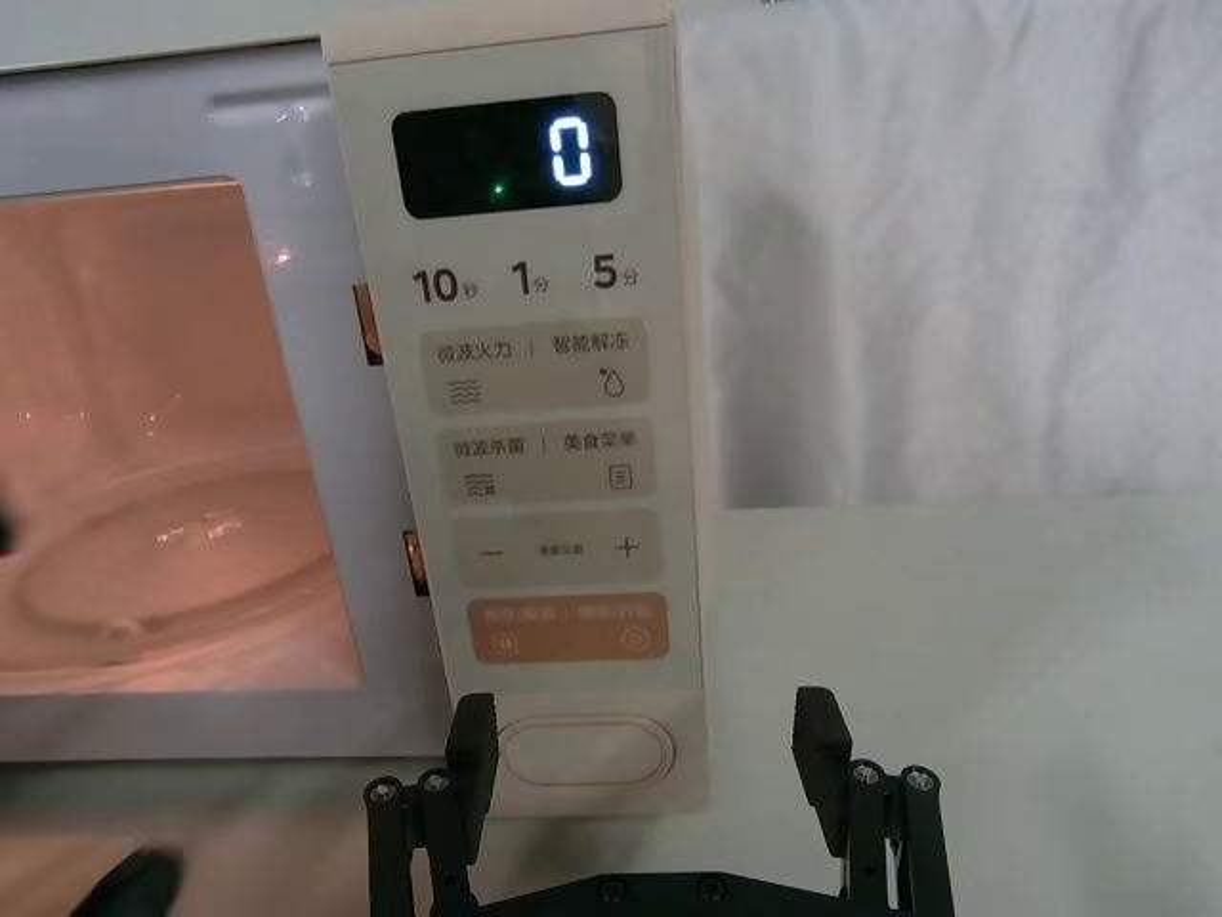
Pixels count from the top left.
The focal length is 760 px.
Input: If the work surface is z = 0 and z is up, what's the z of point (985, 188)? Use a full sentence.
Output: Measured up from the work surface, point (985, 188) is at 7.1 in.
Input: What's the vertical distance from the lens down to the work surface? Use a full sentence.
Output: The camera is 8.6 in above the work surface.
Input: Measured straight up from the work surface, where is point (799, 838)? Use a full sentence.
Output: Relative to the work surface, the height of point (799, 838) is 0.0 in.
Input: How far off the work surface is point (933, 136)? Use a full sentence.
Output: Point (933, 136) is 8.4 in above the work surface.
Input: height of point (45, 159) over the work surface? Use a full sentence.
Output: Relative to the work surface, the height of point (45, 159) is 8.9 in.
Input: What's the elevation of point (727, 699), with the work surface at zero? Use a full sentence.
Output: Relative to the work surface, the height of point (727, 699) is 0.0 in.
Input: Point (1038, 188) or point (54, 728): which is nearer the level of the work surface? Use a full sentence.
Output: Of point (1038, 188) and point (54, 728), point (54, 728) is lower.
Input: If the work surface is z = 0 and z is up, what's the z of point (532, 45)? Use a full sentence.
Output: Point (532, 45) is 9.5 in above the work surface.
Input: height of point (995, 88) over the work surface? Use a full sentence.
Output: Relative to the work surface, the height of point (995, 88) is 9.4 in.
